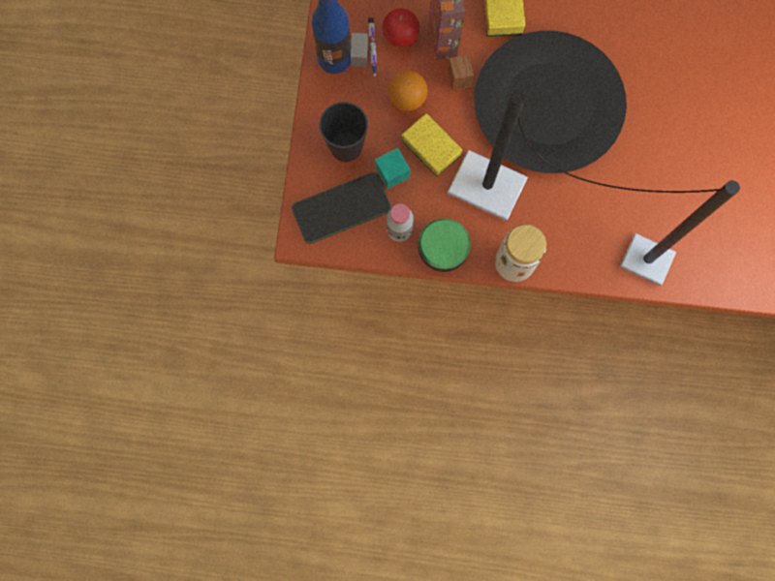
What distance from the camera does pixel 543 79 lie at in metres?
1.626

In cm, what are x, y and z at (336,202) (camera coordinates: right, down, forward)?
(-8.6, -14.8, 157.6)

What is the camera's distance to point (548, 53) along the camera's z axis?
64.22 inches

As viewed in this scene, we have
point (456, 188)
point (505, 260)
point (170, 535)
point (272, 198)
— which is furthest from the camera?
point (272, 198)

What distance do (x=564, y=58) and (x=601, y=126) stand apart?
5.46 inches

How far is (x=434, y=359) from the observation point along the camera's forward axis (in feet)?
7.105

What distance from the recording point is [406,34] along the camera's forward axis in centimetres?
159.2

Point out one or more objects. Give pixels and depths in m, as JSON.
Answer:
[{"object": "bottle", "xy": [399, 223], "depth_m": 1.483}, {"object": "block", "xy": [358, 49], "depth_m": 1.600}]

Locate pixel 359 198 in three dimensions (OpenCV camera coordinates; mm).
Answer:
(-47, -156, 1578)

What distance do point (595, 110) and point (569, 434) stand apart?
823 mm

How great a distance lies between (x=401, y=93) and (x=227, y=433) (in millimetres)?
948

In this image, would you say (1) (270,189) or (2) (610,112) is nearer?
(2) (610,112)

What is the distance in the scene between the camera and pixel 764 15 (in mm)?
1656

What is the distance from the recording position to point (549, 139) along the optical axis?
1.604 metres

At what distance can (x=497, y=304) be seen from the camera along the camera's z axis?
2.192 m

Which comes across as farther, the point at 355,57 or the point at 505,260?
the point at 355,57

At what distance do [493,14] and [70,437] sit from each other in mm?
1317

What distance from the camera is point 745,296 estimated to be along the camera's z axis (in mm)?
1554
